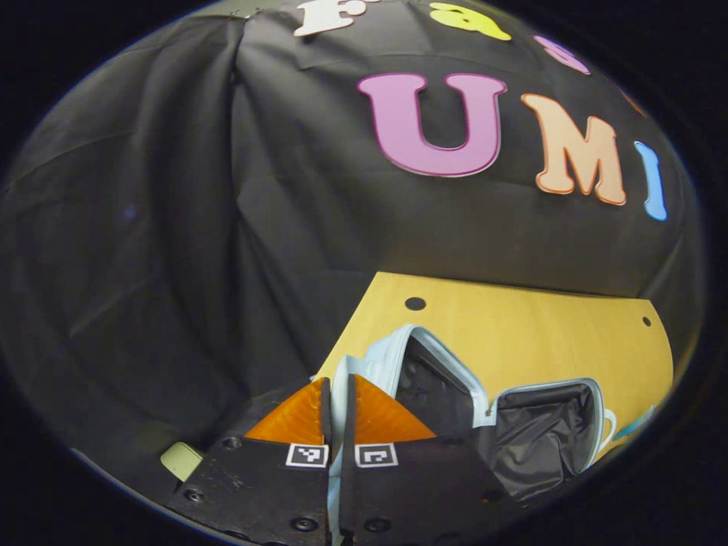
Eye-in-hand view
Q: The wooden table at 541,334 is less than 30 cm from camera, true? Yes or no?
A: No
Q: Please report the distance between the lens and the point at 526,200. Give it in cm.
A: ~46.5 cm
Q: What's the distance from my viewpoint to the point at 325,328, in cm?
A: ~89.0 cm
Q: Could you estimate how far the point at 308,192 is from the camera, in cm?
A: ~62.7 cm
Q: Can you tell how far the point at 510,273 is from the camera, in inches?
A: ~23.4 in
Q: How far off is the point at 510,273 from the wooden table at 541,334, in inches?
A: ~8.6 in
